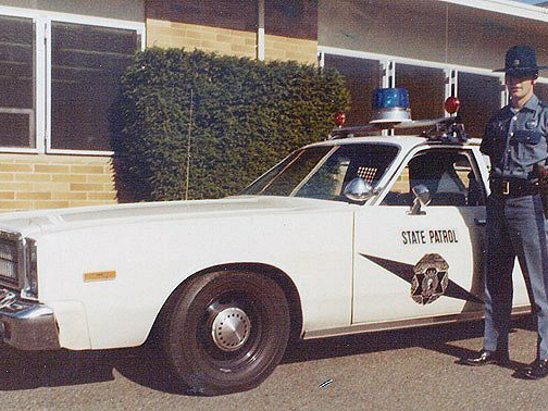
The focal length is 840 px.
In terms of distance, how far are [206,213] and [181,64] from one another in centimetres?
455

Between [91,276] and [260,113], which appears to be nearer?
[91,276]

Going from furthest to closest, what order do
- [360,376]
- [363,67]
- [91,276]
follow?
[363,67], [360,376], [91,276]

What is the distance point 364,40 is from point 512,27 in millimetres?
2989

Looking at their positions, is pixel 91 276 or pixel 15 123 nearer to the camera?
pixel 91 276

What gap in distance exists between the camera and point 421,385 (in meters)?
4.65

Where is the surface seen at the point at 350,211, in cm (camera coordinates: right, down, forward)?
(44, 3, 480)

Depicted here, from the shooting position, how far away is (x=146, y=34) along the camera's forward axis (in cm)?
963

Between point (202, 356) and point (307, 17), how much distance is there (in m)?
7.32

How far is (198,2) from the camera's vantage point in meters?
9.94

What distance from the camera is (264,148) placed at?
9196 mm

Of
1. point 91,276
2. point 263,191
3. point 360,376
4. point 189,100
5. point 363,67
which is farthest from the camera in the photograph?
point 363,67

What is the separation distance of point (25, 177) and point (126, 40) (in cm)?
193

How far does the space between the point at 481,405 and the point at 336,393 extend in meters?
0.77

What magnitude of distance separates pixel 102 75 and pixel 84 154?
36.2 inches

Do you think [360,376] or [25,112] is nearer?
[360,376]

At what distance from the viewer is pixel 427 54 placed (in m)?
12.4

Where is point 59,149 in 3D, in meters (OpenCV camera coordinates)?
(-2.34, -0.61, 9.28)

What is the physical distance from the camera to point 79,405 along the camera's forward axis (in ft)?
14.0

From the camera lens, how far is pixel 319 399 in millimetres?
4380

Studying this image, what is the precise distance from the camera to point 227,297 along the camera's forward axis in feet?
14.6

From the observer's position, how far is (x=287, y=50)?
10669 mm

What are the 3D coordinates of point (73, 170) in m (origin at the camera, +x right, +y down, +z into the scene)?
(-2.20, -0.39, 9.33)
